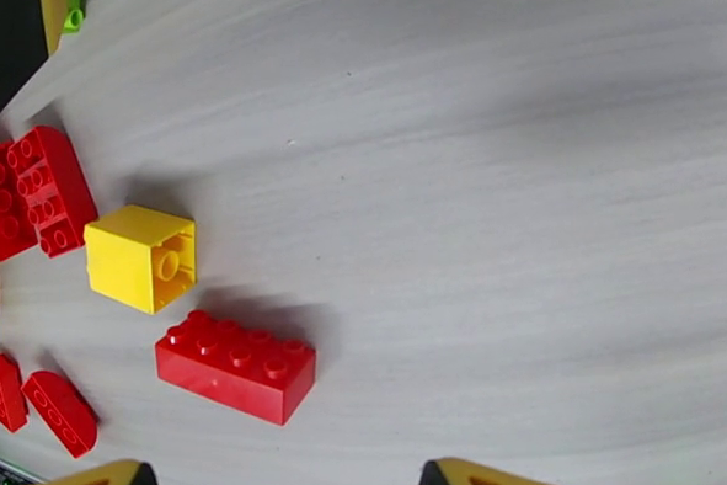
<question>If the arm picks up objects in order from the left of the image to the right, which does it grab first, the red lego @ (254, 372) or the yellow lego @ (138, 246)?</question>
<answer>the yellow lego</answer>
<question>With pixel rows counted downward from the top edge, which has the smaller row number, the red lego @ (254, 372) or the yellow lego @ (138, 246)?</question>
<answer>the yellow lego</answer>
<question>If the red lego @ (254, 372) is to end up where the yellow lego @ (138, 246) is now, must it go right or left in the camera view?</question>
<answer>left</answer>
